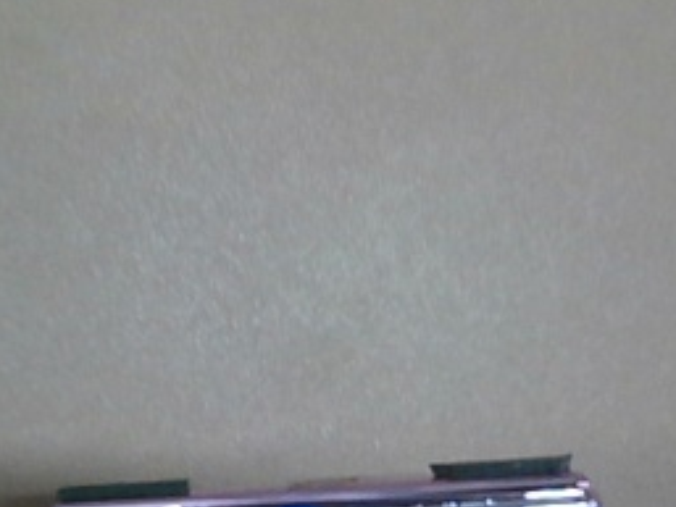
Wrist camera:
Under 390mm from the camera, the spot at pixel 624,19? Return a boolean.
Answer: true
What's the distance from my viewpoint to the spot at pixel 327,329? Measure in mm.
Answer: 174mm
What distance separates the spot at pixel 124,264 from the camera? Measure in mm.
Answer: 169mm
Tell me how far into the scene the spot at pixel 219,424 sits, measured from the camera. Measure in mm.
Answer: 168mm
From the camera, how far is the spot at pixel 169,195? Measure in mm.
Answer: 172mm
